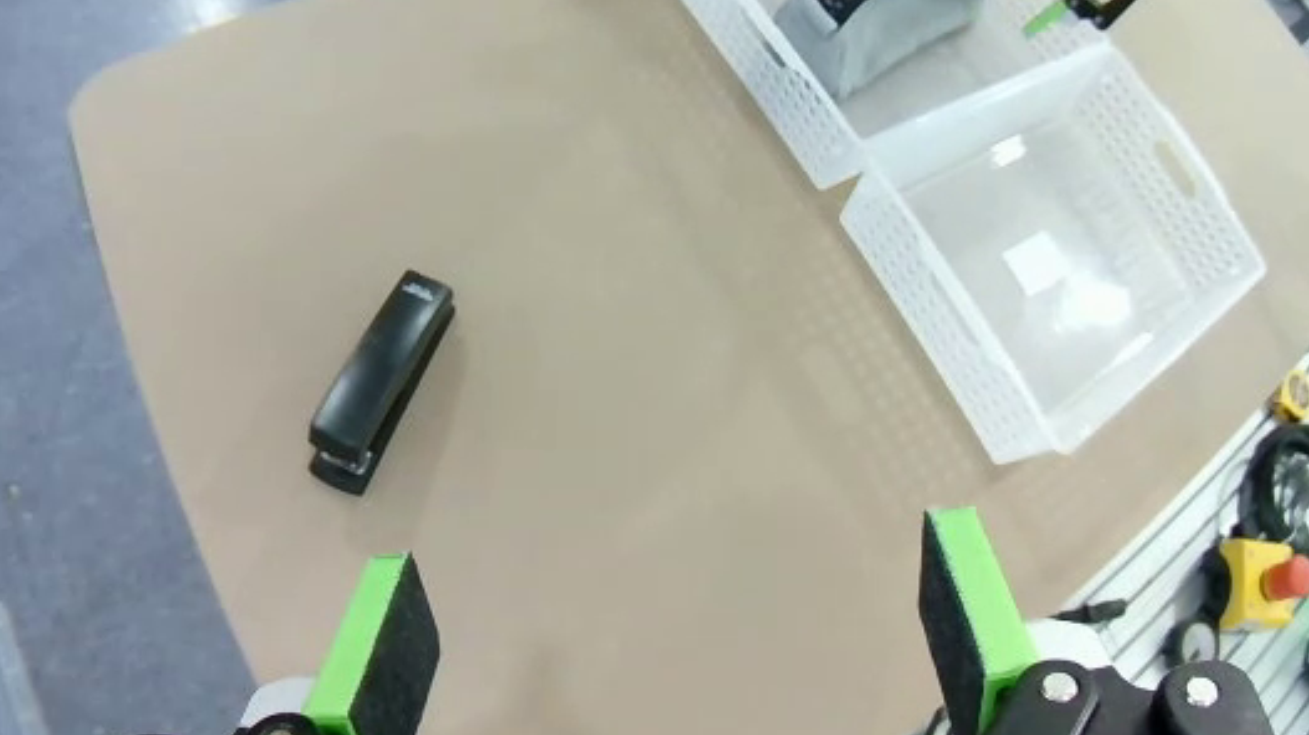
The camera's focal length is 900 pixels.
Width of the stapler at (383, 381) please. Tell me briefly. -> Probably around 4 cm.
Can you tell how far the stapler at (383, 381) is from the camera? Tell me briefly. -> Approximately 43 cm.
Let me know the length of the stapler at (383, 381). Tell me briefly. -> I make the stapler at (383, 381) about 12 cm.
